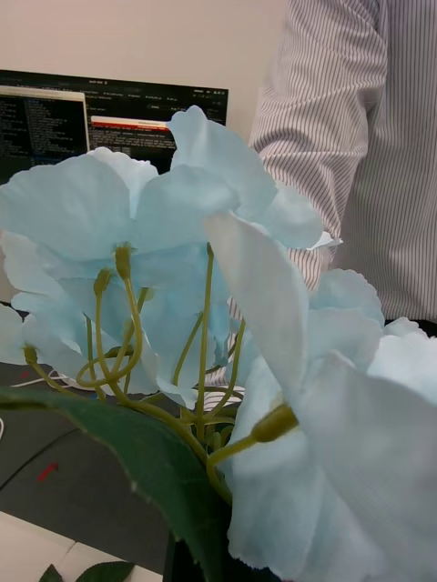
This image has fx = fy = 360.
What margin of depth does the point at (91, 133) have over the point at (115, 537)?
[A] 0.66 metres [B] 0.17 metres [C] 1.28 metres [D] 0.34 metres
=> [D]
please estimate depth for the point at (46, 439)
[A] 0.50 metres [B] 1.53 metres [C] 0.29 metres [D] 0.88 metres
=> [B]
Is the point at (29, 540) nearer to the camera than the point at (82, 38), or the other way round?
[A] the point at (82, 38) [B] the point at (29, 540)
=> [B]
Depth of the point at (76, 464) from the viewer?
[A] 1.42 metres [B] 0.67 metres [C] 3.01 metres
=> [A]
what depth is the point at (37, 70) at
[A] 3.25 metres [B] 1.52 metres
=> [B]
